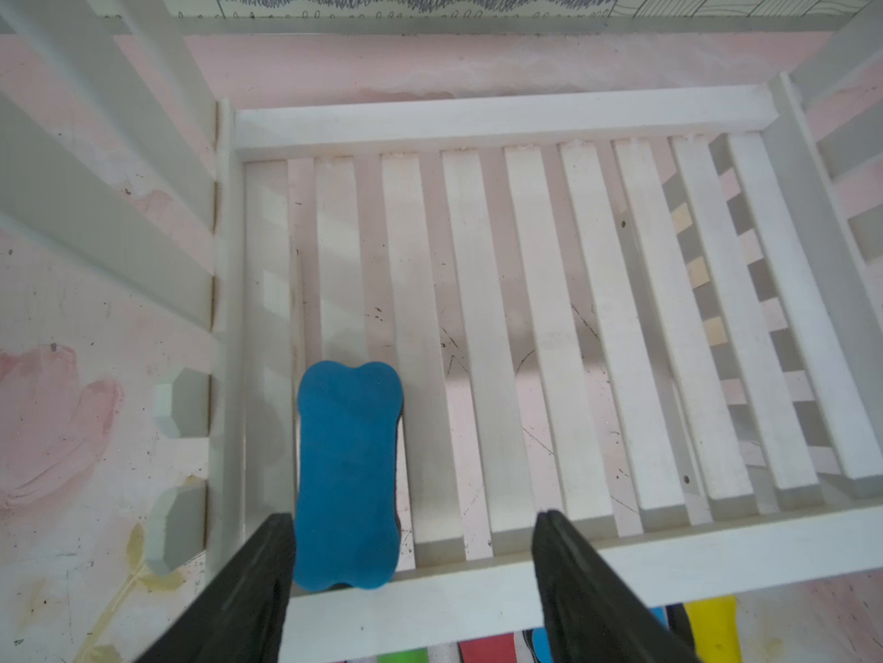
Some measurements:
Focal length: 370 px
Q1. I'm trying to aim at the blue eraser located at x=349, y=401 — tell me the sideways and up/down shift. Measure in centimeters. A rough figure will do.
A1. 2 cm to the left, then 0 cm up

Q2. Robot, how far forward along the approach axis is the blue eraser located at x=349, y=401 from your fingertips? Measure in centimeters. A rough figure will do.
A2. 5 cm

